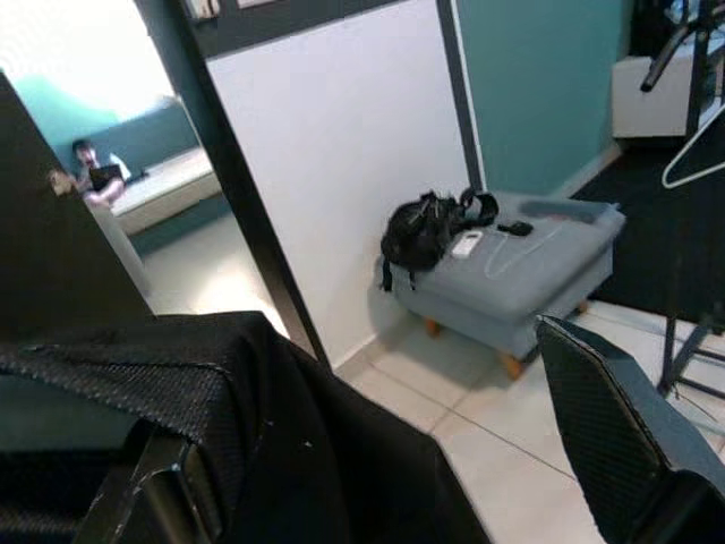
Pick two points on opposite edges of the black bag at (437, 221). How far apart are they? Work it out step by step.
Actual size ≈ 34.0 cm
Opposite edges: (382, 268), (474, 190)
Apparent size = √((474 − 382)² + (268 − 190)²) = 121 px
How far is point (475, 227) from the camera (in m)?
1.219
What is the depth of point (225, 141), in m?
1.016
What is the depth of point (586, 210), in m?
1.148
